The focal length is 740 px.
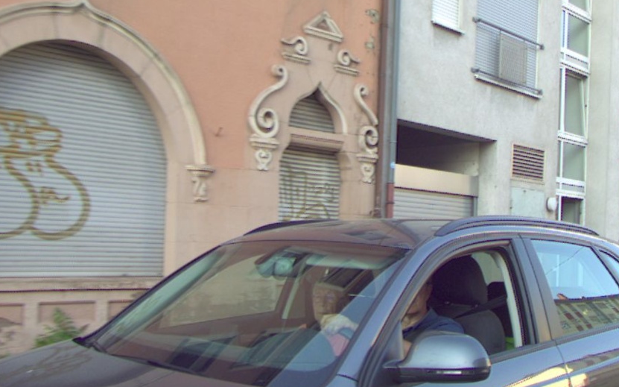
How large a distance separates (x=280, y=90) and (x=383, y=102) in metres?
1.90

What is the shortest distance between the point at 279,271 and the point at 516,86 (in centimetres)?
1183

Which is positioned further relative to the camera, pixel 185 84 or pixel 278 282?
pixel 185 84

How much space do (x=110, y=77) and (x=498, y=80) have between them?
755cm

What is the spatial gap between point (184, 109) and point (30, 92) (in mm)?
1788

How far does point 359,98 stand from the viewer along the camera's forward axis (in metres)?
10.8

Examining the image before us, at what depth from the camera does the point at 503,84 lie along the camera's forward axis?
44.6ft

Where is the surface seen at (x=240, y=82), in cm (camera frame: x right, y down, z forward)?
(-87, -135, 942)

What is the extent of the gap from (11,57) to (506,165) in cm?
899

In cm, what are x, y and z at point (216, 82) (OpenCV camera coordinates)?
(-116, -131, 918)

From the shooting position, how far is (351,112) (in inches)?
423

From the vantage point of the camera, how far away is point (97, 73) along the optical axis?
27.6 feet

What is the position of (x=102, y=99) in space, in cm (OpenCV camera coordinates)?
(-237, -102, 842)

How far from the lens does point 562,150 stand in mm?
16156

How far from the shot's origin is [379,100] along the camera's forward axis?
11111 mm

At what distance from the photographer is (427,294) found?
3033 mm

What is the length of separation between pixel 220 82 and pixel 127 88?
118 cm

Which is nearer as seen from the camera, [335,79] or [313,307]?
[313,307]

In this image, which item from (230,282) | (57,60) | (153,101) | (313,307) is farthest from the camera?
(153,101)

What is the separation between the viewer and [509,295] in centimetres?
305

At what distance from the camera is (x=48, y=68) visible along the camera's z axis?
8.02 metres

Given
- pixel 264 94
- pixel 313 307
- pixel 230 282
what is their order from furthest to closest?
1. pixel 264 94
2. pixel 313 307
3. pixel 230 282
